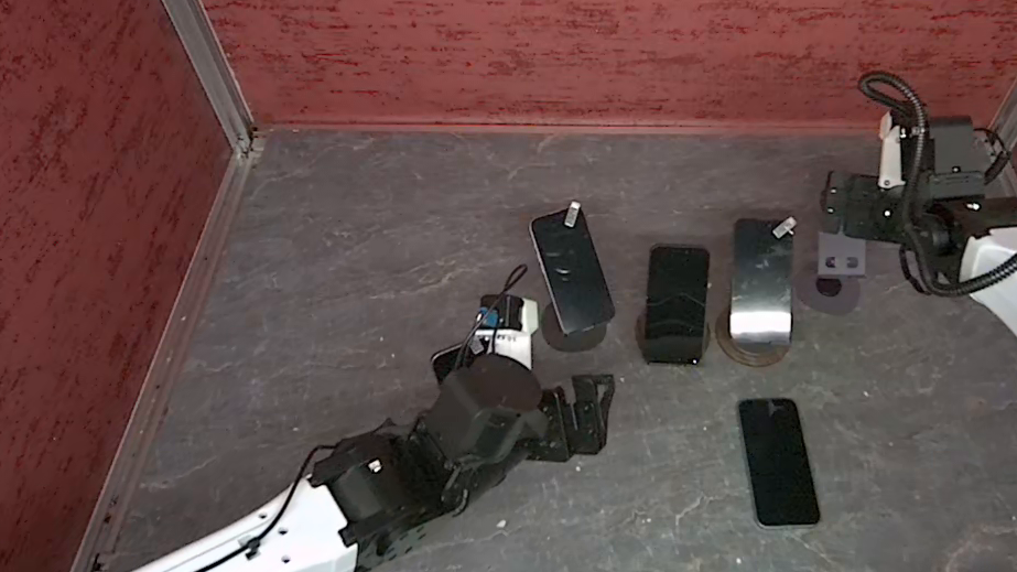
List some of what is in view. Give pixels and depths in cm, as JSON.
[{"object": "white-edged black phone", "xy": [786, 494], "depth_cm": 87.3}, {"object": "wooden base metal stand", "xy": [757, 349], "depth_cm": 98.6}, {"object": "black phone on wooden stand", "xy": [677, 291], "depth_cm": 94.4}, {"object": "purple phone on stand", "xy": [570, 259], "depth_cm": 96.2}, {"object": "grey round phone stand", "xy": [554, 332], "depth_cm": 95.3}]
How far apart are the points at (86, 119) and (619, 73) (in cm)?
67.7
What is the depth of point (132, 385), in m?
1.00
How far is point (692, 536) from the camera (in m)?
0.85
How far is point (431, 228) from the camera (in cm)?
112.3
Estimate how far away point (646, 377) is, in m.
0.97
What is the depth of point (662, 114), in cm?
124.7
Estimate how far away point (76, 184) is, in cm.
87.5
